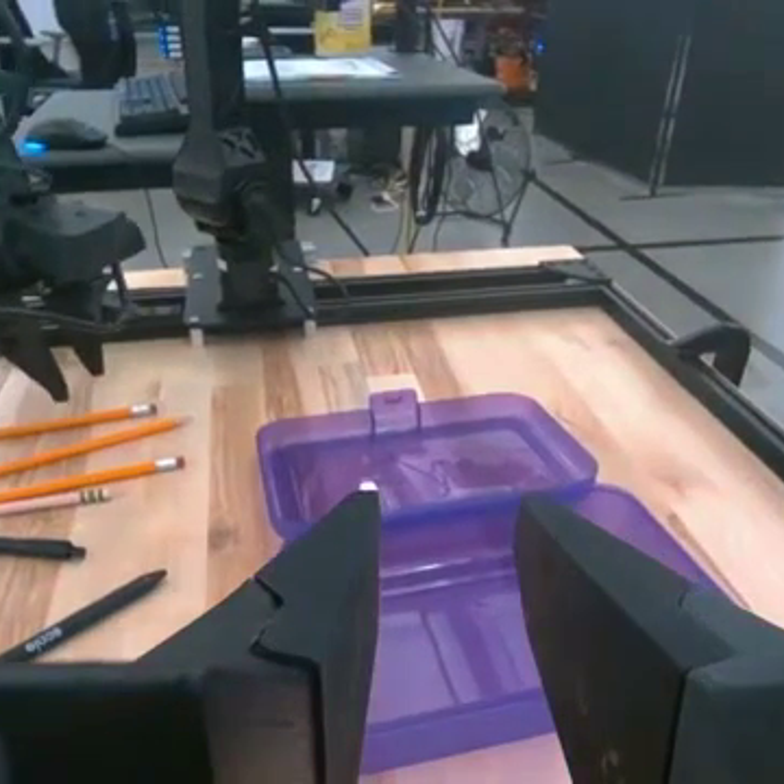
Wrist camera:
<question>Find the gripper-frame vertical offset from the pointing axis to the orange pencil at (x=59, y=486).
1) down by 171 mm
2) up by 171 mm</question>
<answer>1</answer>
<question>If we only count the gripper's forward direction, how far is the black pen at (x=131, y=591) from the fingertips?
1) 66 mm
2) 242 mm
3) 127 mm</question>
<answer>2</answer>
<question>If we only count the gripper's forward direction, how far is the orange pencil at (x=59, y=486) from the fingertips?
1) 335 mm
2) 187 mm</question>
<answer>1</answer>
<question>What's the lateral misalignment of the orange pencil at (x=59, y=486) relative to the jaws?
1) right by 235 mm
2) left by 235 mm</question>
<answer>2</answer>
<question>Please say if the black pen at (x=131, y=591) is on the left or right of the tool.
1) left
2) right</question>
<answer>1</answer>
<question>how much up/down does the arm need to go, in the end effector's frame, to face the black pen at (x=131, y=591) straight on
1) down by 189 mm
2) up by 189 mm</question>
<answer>1</answer>
